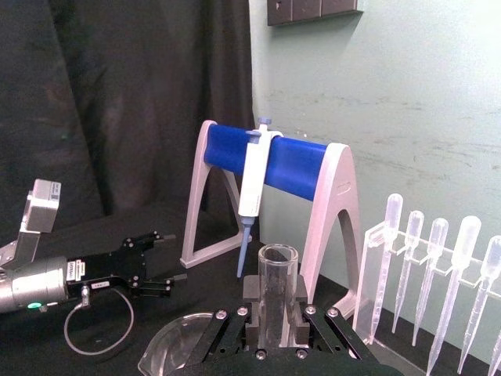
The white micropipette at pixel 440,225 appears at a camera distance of 28.5cm.
